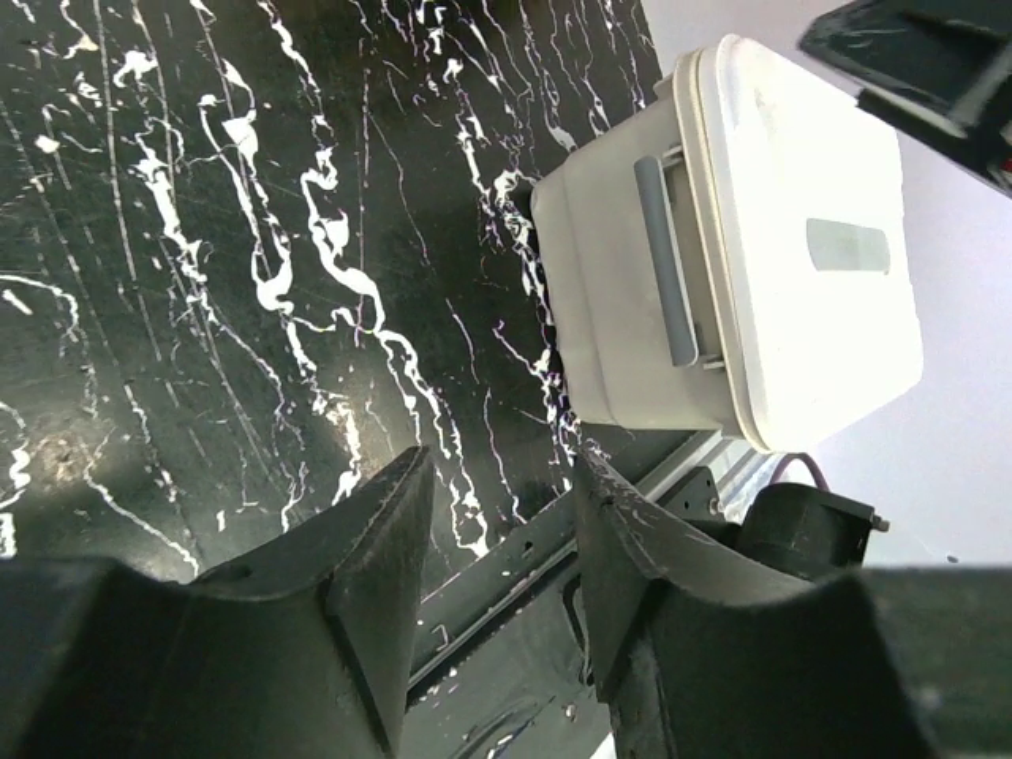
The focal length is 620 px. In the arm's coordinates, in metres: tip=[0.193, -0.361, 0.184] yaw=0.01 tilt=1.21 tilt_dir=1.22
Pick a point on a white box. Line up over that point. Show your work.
White box: pixel (742, 269)
Spot straight below the gripper: (236, 481)
Error right in the image ≈ 0.171 m
Error up in the image ≈ 0.104 m
Image right, in the arm's axes = (cos(yaw), sin(yaw)) = (cos(0.01), sin(0.01)) = (1.000, 0.010)
Image up, in the arm's axes = (-sin(yaw), cos(yaw)) = (-0.010, 1.000)
Move = error right * image right + error up * image up = 0.171 * (1.000, 0.010) + 0.104 * (-0.010, 1.000) = (0.170, 0.106) m
New position = tip + move = (0.193, -0.361) + (0.170, 0.106) = (0.363, -0.255) m
Distance to move = sqrt(0.170^2 + 0.106^2) = 0.200 m
Lined up to begin with (within 0.02 m)? 0.200 >= 0.02, so no
